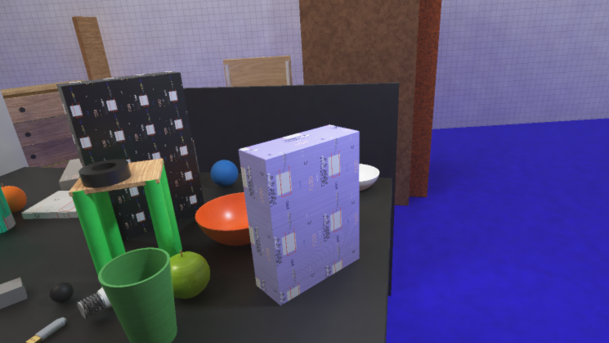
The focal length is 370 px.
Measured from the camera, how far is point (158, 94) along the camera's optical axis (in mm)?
676

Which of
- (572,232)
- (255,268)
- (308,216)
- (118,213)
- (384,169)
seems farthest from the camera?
(572,232)

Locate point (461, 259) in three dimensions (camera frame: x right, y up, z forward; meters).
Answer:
(0.705, -0.397, 1.634)

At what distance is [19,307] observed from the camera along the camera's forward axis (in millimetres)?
534

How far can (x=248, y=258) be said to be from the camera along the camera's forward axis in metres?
0.62

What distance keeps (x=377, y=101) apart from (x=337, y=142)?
736 millimetres

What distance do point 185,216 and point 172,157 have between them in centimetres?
13.0

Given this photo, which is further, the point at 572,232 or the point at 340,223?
the point at 572,232

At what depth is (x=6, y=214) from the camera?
0.75m

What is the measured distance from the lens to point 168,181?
0.72 m

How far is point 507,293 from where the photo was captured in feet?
4.63

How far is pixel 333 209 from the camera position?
525 millimetres

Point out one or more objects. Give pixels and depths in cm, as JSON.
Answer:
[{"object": "box", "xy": [136, 135], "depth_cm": 66.8}, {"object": "ball", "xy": [224, 173], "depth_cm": 87.9}, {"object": "cup", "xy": [142, 299], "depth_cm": 40.4}]

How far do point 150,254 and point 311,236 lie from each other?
0.21 m

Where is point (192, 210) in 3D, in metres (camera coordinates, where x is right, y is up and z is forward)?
(-0.235, -0.083, 0.773)

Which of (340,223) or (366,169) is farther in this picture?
(366,169)

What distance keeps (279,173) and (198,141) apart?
3.339 feet

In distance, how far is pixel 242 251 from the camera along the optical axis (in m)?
0.64
